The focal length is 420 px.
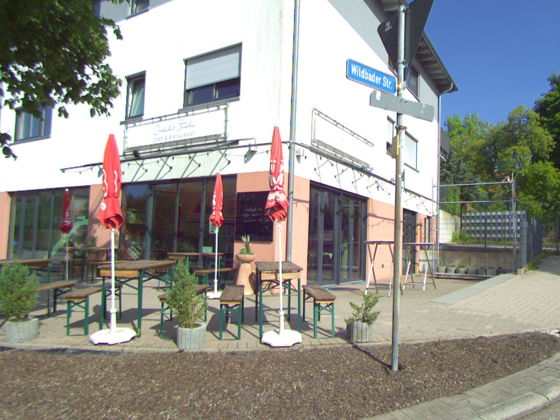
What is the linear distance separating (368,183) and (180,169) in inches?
219

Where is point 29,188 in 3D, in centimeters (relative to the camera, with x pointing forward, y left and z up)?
(1432, 825, 66)

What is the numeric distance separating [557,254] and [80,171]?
1576 cm

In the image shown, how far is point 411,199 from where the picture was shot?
1600 centimetres

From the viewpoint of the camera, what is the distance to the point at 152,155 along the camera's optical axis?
9428 mm

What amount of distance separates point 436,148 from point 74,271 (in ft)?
51.0

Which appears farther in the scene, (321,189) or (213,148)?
(321,189)

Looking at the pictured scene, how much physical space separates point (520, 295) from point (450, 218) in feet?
49.1

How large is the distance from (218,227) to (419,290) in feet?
16.4

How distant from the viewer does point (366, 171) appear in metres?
10.2

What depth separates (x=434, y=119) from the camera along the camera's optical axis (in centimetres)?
424

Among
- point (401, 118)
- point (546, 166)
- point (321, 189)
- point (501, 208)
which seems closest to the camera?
point (401, 118)

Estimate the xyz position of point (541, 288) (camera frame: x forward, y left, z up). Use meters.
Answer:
(8.05, -5.22, -1.50)

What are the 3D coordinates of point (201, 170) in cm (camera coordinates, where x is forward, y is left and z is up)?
(990, 183, 89)

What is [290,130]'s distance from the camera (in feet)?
29.3

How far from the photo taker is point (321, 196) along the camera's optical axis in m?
10.4

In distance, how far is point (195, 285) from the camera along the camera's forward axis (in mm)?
9620

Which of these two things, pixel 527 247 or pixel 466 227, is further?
pixel 466 227

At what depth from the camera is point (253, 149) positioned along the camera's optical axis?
29.1 ft

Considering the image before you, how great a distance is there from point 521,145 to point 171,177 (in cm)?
2111

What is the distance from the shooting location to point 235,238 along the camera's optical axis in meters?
9.06

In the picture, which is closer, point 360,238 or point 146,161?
point 146,161

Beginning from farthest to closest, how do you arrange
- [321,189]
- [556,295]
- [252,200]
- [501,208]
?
[501,208] > [321,189] > [252,200] > [556,295]
